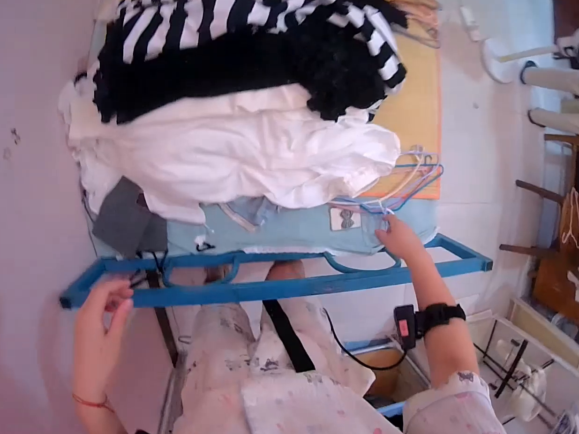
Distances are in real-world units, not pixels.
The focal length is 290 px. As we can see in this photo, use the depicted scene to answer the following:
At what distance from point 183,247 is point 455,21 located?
5.811 ft

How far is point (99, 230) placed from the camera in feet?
2.359

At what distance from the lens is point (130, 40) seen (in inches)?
18.14

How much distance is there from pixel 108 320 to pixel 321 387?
0.263 metres

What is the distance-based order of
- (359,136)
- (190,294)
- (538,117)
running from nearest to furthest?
(190,294)
(359,136)
(538,117)

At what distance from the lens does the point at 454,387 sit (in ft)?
0.813

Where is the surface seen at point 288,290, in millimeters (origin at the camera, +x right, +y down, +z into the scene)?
(-4, 155, 599)

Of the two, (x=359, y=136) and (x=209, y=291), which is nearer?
(x=209, y=291)

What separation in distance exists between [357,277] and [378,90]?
444mm

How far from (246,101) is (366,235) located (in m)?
0.486

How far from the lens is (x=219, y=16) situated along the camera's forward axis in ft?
1.365

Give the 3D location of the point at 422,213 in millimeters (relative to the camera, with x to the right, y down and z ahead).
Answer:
(402, -16, 814)

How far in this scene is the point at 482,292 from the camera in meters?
1.710

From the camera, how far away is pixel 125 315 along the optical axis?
0.914 feet

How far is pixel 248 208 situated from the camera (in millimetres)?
734

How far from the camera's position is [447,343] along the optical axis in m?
0.326

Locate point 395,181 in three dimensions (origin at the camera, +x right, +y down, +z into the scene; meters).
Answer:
(0.314, -0.112, 0.820)

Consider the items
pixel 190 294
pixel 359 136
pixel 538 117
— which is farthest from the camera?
pixel 538 117

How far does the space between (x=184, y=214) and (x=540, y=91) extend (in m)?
2.371

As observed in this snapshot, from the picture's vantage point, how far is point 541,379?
0.925 metres

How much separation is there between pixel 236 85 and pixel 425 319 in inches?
21.49
